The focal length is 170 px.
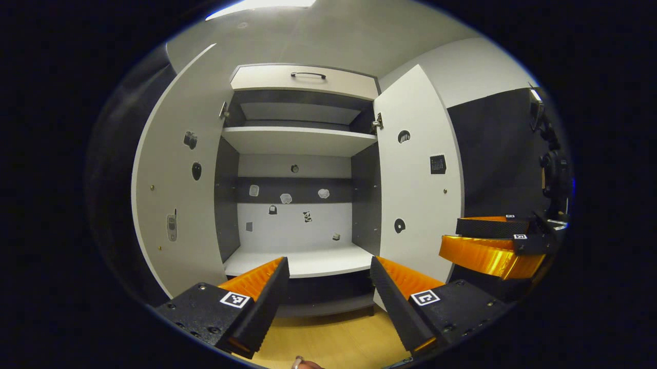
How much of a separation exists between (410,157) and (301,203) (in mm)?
499

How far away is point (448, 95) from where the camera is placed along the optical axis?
2.959 ft

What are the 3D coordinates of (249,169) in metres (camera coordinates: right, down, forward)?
(-0.343, -0.082, 0.648)

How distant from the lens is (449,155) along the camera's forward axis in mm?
232

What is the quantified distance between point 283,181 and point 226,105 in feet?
1.391

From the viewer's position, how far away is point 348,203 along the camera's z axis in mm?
744

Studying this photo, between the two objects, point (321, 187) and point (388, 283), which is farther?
point (321, 187)

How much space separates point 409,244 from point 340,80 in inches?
23.28

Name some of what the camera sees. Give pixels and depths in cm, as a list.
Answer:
- back panel (295,223): 68.7 cm

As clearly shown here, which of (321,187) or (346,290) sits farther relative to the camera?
(321,187)

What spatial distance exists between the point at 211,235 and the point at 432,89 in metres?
0.623

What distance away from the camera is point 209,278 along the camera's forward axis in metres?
0.235

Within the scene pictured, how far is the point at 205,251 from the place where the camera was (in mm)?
259

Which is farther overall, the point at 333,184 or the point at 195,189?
the point at 333,184

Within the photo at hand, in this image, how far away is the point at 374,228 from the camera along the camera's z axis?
0.522m

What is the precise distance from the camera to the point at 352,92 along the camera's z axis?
450 mm

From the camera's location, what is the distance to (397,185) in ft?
1.274

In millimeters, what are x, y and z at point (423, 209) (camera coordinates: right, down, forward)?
(198, 55, 301)
